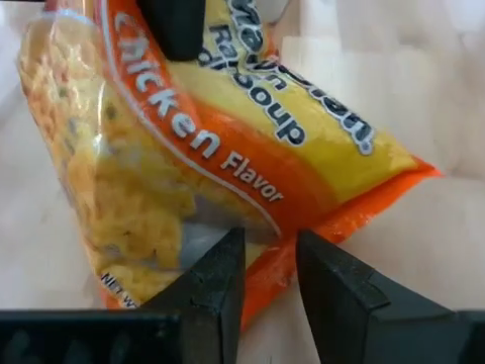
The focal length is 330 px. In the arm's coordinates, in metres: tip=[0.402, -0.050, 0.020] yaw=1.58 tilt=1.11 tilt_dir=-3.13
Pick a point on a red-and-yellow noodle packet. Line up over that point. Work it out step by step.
Red-and-yellow noodle packet: at (203, 146)
Going straight down, the gripper lands at: (271, 242)
Error right in the picture ~ -0.020 m
Error up in the picture ~ 0.005 m
Picture right, in the arm's axes = (cos(yaw), sin(yaw)) = (cos(1.58), sin(1.58)) = (-0.009, 1.000)
Picture up, in the arm's axes = (-sin(yaw), cos(yaw)) = (-1.000, -0.009)
Move = error right * picture right + error up * picture up = -0.020 * (-0.009, 1.000) + 0.005 * (-1.000, -0.009) = (-0.005, -0.020) m
Goal = tip + move = (0.402, -0.050) + (-0.005, -0.020) = (0.397, -0.070) m
Distance to move = sqrt((-0.005)**2 + (-0.020)**2) = 0.021 m
Lined up before the move (within 0.02 m)? 0.021 >= 0.02, so no
